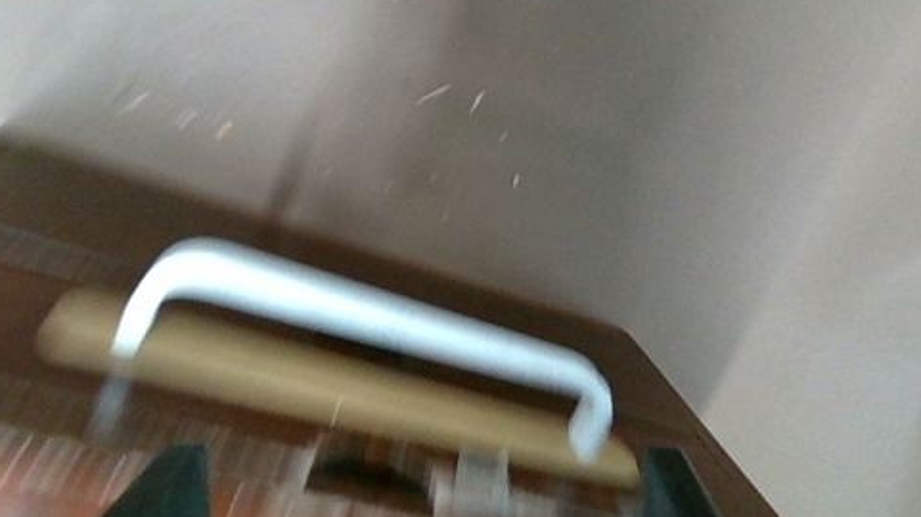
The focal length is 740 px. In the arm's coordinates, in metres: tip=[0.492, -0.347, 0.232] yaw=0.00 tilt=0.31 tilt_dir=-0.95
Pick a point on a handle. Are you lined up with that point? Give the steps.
Handle: at (362, 322)
Going straight down, the gripper lands at: (393, 299)
Gap right in the image ≈ -0.010 m
Gap up in the image ≈ -0.005 m
Image right, in the arm's axes = (cos(yaw), sin(yaw)) = (cos(0.00), sin(0.00)) = (1.000, 0.000)
Image up, in the arm's axes = (-sin(yaw), cos(yaw)) = (0.000, 1.000)
Move = gap right × image right + gap up × image up = -0.010 × (1.000, 0.000) + (-0.005) × (0.000, 1.000) = (-0.010, -0.005) m
Target = tip + move = (0.492, -0.347) + (-0.010, -0.005) = (0.482, -0.352) m
Distance to move = √((-0.010)² + (-0.005)²) = 0.011 m
Lined up (within 0.02 m)? 0.011 < 0.02, so yes
